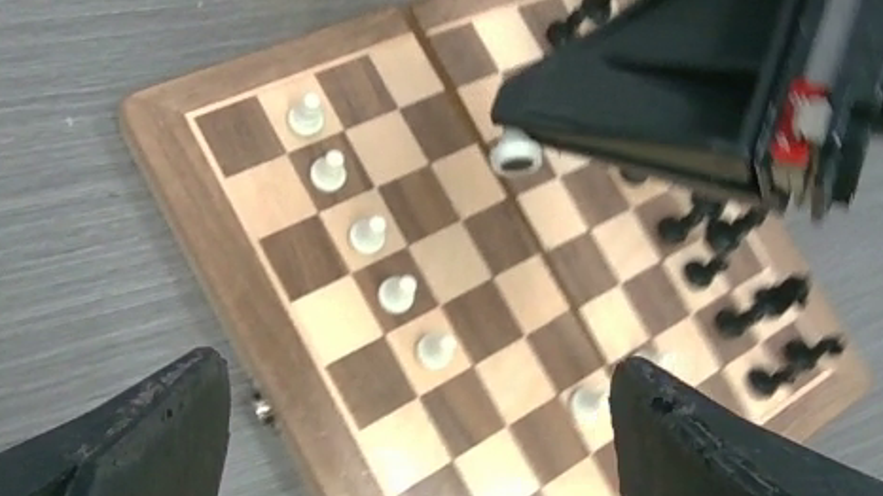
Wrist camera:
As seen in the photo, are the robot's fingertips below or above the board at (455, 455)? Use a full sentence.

The robot's fingertips appear above the board at (455, 455) in the photo.

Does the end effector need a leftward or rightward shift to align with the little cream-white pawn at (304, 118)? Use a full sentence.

The little cream-white pawn at (304, 118) lies to the gripper's left.

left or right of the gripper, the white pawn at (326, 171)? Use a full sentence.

The white pawn at (326, 171) is positioned to the gripper's left.

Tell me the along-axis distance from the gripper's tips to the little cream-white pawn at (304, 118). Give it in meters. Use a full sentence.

The forward offset of the little cream-white pawn at (304, 118) from the gripper's fingertips along the gripper's pointing direction is 0.201 meters.

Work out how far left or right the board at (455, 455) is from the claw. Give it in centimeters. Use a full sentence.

The sideways correction needed to align the end effector with the board at (455, 455) is 1.4 centimeters to the right.

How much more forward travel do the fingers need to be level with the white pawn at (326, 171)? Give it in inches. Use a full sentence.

Only counting the approach direction, the white pawn at (326, 171) is forward of the fingertip plane by 7.1 inches.

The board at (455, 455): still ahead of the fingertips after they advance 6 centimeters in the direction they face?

yes

